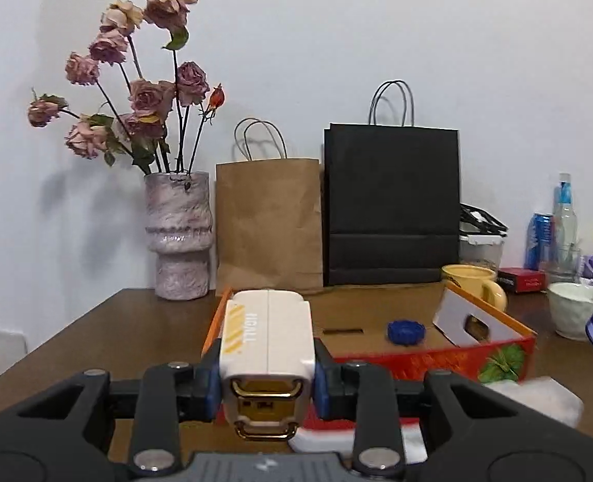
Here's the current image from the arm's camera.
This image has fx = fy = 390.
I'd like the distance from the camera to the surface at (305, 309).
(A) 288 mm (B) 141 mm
B
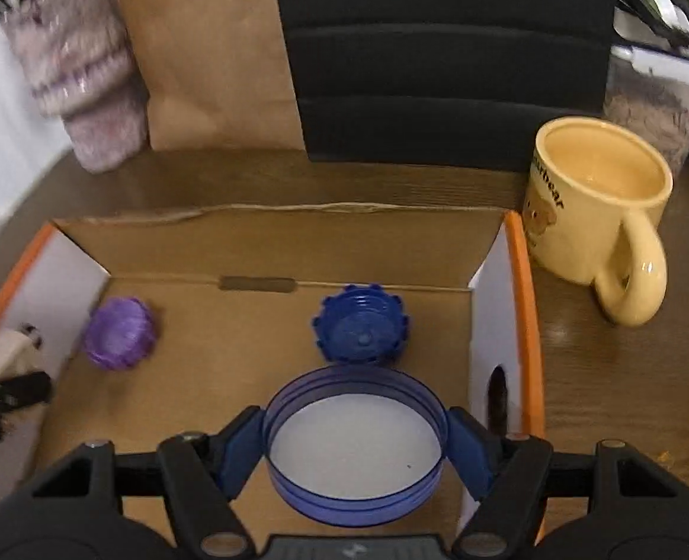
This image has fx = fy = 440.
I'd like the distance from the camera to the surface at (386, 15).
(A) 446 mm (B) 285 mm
B
